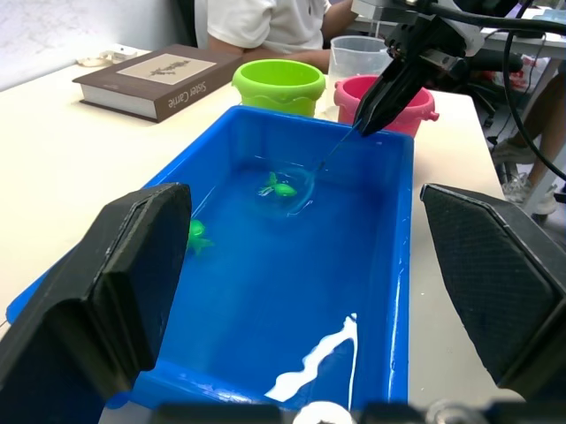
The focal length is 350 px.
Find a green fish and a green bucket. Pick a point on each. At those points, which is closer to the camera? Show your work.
Green fish: pixel (284, 190), depth ~ 35.0 cm
Green bucket: pixel (284, 77), depth ~ 47.2 cm
Compare the depths: 35.0 < 47.2
Closer to the camera: green fish
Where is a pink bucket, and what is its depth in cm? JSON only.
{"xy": [356, 84], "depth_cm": 42.9}
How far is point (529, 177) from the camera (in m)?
1.317
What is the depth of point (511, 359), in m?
0.063
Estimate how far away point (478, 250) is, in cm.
7.2
